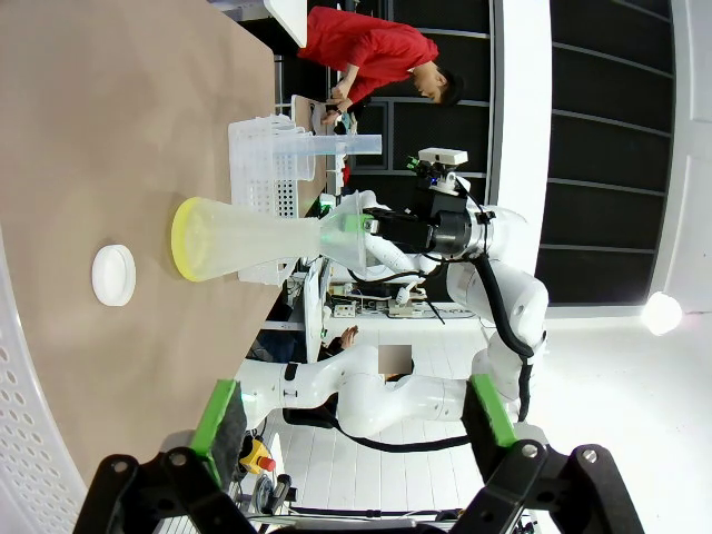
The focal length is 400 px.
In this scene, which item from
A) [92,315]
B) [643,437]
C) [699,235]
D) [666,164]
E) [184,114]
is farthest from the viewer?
[666,164]

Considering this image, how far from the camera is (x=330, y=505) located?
262.3 cm

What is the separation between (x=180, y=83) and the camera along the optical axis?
41.7 centimetres

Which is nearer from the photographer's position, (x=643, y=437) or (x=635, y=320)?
(x=643, y=437)

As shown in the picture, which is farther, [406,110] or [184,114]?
[406,110]

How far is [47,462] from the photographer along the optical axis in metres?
0.152

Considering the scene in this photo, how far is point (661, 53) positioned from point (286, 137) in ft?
18.320

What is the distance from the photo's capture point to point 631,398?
3.312 metres

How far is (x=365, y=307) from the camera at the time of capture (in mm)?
5206

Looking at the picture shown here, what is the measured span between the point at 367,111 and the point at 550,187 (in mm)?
2314

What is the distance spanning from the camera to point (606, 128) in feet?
13.005

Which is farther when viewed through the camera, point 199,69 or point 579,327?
point 579,327

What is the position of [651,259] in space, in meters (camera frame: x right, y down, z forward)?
(4.183, -0.204, 4.576)

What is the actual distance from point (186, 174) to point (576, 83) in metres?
4.809

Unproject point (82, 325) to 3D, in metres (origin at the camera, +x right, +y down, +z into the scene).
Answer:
(-0.216, 0.041, 0.268)

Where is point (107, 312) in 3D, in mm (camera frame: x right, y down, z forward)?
(-215, 33, 305)

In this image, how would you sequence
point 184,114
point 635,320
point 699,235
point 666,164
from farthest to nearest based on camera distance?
point 635,320 → point 666,164 → point 699,235 → point 184,114

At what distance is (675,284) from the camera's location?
4.165m

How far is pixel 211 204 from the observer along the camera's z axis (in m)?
0.447

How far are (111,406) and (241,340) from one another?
15.48 inches

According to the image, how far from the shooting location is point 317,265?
2.228 metres

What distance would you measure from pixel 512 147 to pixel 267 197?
163.07 inches

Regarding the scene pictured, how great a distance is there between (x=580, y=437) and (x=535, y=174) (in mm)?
2858
